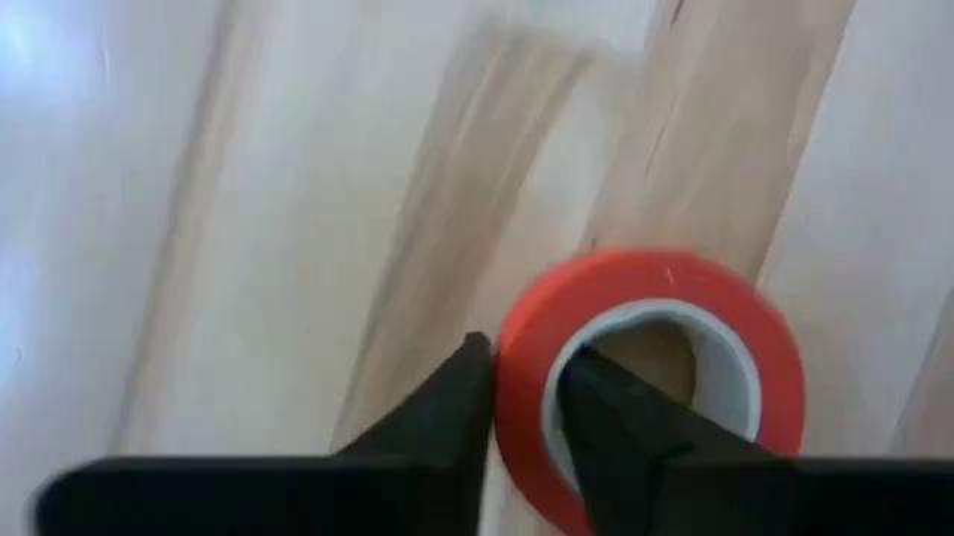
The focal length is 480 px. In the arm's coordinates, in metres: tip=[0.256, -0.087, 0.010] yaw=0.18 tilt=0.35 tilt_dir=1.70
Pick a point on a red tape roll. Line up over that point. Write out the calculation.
Red tape roll: pixel (607, 280)
Spot straight below the gripper: (525, 357)
Error right in the picture ≈ 0.014 m
Error up in the picture ≈ 0.018 m
Picture right, in the arm's axes = (cos(yaw), sin(yaw)) = (cos(0.18), sin(0.18)) = (0.984, 0.179)
Picture up, in the arm's axes = (-sin(yaw), cos(yaw)) = (-0.179, 0.984)
Move = error right × picture right + error up × picture up = 0.014 × (0.984, 0.179) + 0.018 × (-0.179, 0.984) = (0.011, 0.020) m
Goal = tip + move = (0.256, -0.087) + (0.011, 0.020) = (0.267, -0.067) m
Distance to move = √(0.011² + 0.020²) = 0.023 m
Lined up before the move (within 0.02 m)? 0.023 ≥ 0.02, so no
